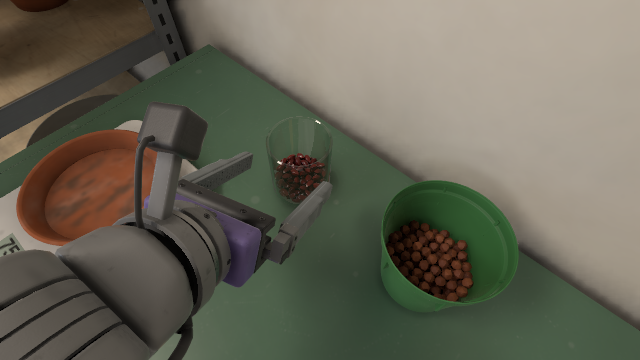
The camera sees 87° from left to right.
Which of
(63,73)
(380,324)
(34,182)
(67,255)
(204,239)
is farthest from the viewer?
(63,73)

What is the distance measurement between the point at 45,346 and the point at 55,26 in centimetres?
69.0

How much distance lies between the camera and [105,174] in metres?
0.40

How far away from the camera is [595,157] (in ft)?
0.90

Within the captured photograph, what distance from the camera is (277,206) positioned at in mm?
409

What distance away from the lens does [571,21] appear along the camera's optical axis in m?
0.23

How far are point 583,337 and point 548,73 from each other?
0.862 feet

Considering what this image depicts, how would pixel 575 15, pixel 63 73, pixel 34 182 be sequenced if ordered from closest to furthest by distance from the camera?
pixel 575 15 < pixel 34 182 < pixel 63 73

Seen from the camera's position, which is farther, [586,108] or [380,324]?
[380,324]

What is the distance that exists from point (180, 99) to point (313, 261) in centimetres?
31.7

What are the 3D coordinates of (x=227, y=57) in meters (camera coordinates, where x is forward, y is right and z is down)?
(0.559, -0.151, -0.201)

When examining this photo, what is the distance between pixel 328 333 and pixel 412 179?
22.5cm

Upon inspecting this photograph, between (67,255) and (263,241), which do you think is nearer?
(67,255)

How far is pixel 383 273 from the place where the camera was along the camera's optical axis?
338mm

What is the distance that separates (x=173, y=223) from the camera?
18.5cm

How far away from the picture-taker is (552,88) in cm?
26.3

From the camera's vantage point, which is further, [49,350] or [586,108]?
[586,108]

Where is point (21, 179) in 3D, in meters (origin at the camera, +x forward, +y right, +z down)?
(0.424, -0.371, -0.001)

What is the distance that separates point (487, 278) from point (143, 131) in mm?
289

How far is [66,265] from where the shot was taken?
0.16 m

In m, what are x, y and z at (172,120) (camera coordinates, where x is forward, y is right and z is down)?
(0.170, -0.073, -0.030)

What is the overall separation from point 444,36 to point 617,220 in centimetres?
21.9

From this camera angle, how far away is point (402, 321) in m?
0.34
